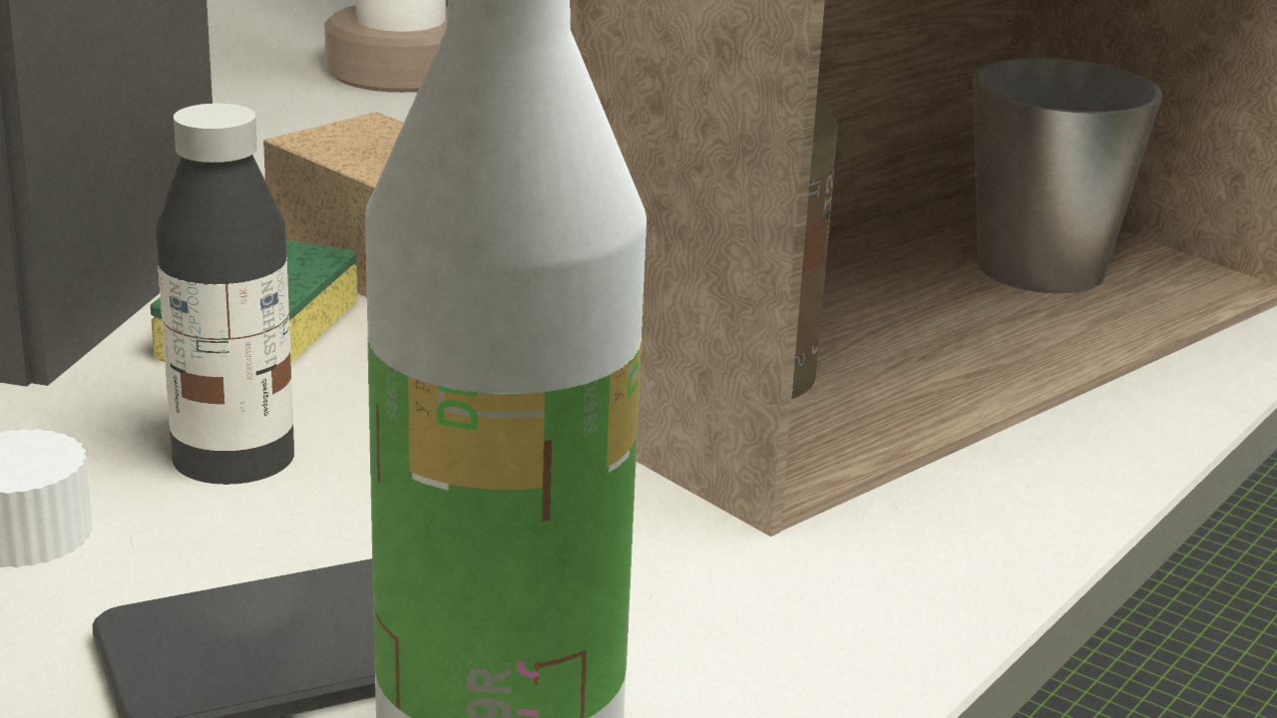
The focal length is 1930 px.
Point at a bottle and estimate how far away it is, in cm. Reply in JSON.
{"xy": [224, 304], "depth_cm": 72.5}
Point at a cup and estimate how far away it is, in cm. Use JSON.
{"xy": [1056, 168], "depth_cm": 91.6}
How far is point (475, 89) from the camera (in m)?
0.487
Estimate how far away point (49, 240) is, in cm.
81.3
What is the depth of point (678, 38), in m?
0.703
